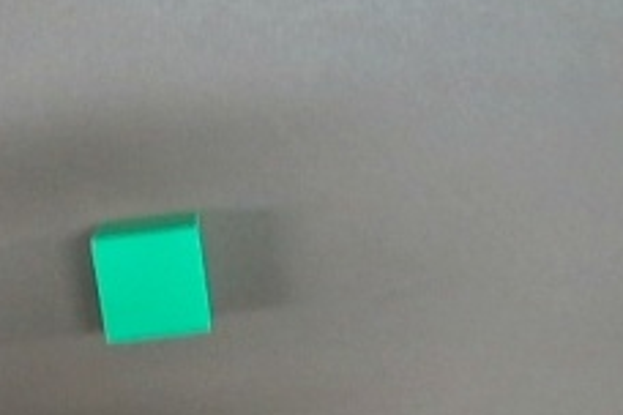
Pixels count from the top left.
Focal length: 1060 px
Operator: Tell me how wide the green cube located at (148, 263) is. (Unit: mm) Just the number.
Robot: 36
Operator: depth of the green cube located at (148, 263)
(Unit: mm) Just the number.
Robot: 348
